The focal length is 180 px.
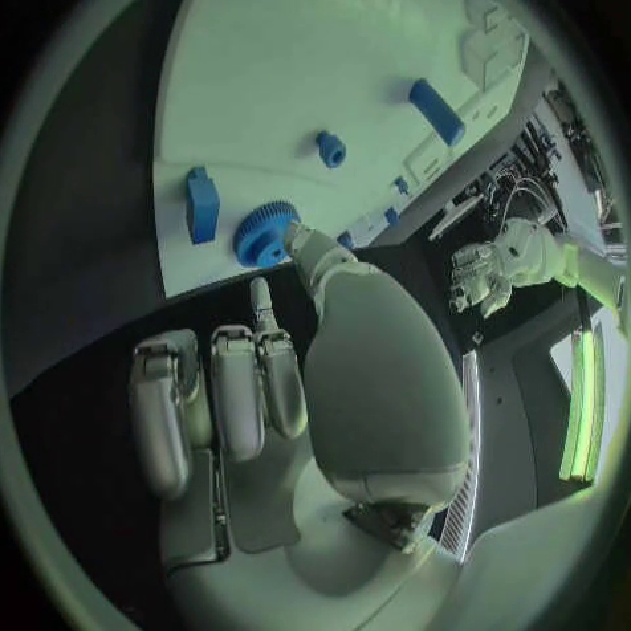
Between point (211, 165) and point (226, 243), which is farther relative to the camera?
point (226, 243)

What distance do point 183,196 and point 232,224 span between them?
0.148 ft

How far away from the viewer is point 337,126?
0.080 m

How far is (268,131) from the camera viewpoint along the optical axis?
0.064 metres

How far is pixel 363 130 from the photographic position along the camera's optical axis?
0.296 feet

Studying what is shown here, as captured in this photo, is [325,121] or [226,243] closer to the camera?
[325,121]

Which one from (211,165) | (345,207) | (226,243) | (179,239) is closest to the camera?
(211,165)

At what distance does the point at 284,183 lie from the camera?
0.357 ft

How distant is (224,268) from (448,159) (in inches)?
13.44

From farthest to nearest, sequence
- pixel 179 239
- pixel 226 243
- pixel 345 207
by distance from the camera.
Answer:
1. pixel 345 207
2. pixel 226 243
3. pixel 179 239

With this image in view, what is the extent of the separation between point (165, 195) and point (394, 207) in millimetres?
331

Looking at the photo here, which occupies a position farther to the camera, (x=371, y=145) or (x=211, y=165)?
(x=371, y=145)

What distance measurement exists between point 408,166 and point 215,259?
22.3cm

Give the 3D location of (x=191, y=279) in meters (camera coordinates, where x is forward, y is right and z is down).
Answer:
(0.134, -0.109, -0.026)

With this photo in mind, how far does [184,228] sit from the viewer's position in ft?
0.292

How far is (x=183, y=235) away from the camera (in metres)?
0.092

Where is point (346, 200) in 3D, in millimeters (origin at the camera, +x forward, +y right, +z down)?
(178, 34, -100)

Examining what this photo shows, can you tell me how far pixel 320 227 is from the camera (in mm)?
201

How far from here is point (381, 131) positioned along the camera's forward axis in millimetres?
98

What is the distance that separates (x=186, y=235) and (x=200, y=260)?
0.032m

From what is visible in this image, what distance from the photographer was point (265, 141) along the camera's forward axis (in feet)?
0.225

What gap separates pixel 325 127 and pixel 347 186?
0.263ft

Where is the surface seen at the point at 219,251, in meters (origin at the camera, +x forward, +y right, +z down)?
(0.130, -0.078, -0.042)
